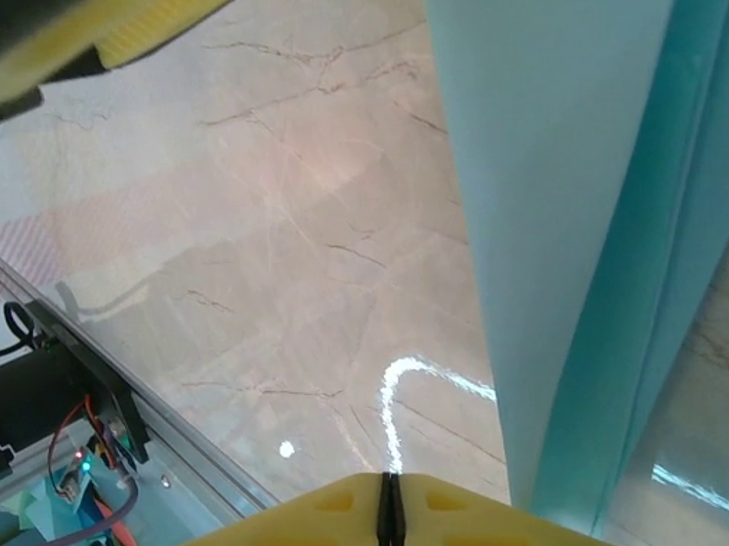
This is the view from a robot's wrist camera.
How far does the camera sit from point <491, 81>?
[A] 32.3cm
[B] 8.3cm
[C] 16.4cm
B
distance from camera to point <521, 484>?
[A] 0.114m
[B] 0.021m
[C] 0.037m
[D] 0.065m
A
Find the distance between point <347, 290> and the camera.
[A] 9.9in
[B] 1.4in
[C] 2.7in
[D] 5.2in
D
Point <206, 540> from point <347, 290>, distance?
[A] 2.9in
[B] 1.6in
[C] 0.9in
A
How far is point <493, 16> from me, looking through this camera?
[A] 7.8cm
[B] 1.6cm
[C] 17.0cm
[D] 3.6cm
A
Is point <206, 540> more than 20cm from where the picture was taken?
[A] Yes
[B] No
B
